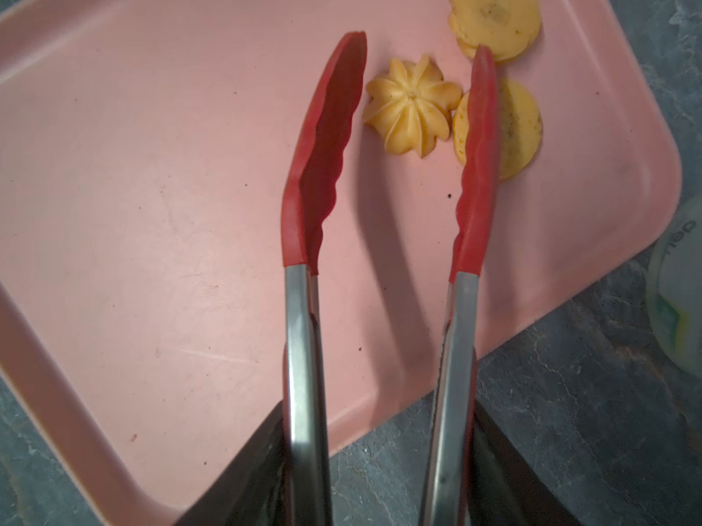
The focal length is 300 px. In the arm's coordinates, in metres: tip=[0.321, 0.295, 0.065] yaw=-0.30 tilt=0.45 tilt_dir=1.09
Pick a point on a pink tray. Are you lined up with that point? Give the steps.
Pink tray: pixel (147, 182)
Spot straight below the gripper: (372, 364)
Offset right in the image ≈ -0.105 m
Offset up in the image ≈ 0.081 m
Image right, in the arm's axes = (cos(yaw), sin(yaw)) = (cos(-0.30), sin(-0.30)) = (0.955, -0.296)
Image up, in the arm's axes = (-sin(yaw), cos(yaw)) = (0.296, 0.955)
Move = offset right × image right + offset up × image up = -0.105 × (0.955, -0.296) + 0.081 × (0.296, 0.955) = (-0.076, 0.108) m
Target = tip + move = (0.321, 0.295) + (-0.076, 0.108) = (0.245, 0.403) m
Length of the move = √((-0.076)² + 0.108²) = 0.132 m
Lined up (within 0.02 m)? 0.132 ≥ 0.02, so no
